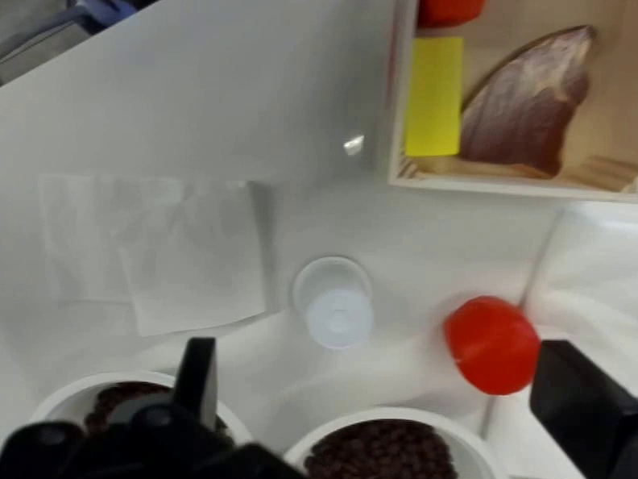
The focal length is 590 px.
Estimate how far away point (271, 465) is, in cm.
9.3
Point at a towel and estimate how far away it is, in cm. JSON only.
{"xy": [194, 258], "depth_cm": 37.8}
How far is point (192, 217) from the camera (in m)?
0.370
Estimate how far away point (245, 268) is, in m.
0.378
